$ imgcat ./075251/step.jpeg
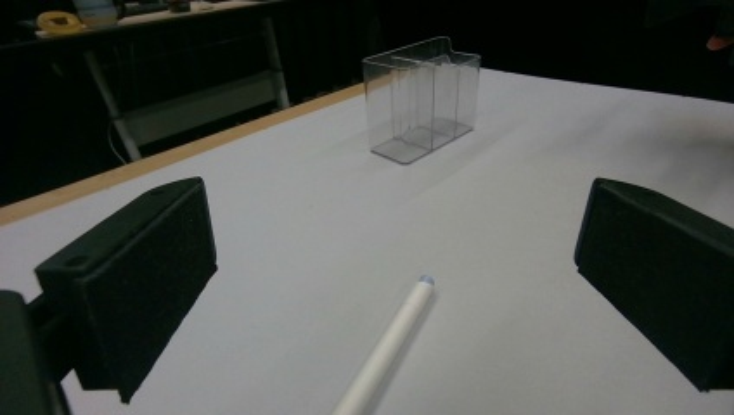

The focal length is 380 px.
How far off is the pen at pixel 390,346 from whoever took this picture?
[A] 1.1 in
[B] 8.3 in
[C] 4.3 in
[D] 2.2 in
[B]
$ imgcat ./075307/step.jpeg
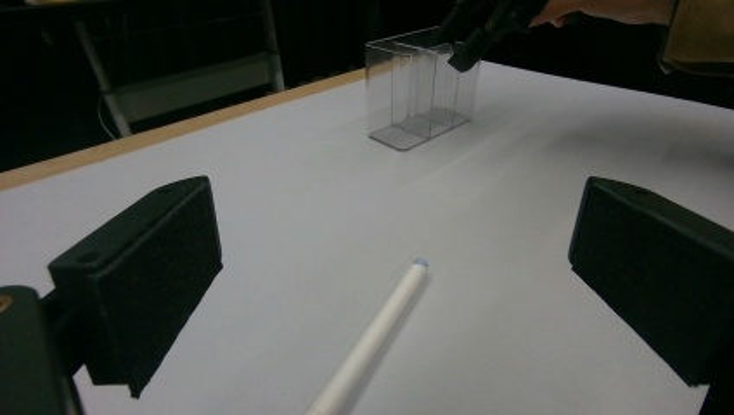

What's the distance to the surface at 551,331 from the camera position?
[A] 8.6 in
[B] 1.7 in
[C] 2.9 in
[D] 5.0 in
[A]
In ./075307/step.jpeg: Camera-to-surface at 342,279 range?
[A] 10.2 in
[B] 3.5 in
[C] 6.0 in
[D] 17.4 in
[A]
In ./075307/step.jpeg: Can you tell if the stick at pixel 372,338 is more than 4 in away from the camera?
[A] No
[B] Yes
[B]
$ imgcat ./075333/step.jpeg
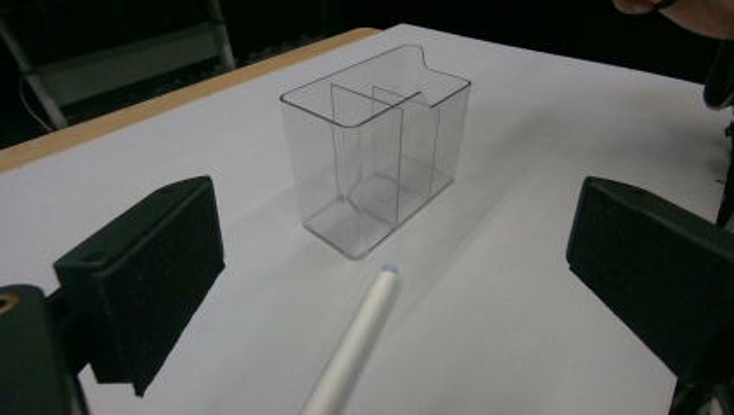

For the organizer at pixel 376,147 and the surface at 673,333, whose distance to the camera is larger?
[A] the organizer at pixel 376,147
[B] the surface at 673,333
[A]
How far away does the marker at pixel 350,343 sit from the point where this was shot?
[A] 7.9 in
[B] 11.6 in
[A]
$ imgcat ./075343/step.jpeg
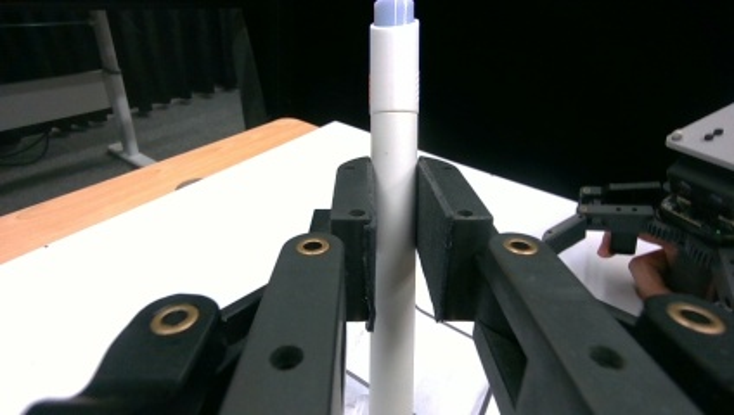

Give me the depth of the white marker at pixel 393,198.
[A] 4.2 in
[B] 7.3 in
[A]
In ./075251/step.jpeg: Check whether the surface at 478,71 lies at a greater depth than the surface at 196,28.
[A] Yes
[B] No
[B]
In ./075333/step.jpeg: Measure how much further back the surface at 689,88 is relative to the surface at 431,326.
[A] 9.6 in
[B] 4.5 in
[A]
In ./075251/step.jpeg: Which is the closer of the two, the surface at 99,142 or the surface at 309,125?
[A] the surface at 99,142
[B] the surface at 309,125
[B]
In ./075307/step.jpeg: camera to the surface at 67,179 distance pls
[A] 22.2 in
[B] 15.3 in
[B]
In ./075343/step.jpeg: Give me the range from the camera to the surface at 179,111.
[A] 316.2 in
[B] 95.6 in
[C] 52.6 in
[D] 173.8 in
[B]
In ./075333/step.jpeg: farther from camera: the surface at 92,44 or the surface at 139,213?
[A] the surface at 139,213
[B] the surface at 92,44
[B]
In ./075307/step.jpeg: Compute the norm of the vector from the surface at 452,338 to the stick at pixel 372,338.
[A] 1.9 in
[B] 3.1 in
[A]
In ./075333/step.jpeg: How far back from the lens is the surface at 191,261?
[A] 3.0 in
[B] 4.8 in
[A]
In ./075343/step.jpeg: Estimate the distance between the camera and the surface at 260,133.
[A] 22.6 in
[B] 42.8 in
[A]
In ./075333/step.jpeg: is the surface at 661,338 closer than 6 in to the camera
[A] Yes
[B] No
[A]
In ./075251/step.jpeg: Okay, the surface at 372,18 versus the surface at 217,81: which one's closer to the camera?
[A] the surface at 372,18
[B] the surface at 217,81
[A]
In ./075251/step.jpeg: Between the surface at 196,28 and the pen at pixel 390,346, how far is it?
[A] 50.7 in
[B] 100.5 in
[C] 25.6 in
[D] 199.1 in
[A]
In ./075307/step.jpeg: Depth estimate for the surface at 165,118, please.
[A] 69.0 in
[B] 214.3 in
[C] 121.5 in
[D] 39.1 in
[A]
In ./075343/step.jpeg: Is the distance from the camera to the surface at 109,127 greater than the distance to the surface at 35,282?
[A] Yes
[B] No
[A]
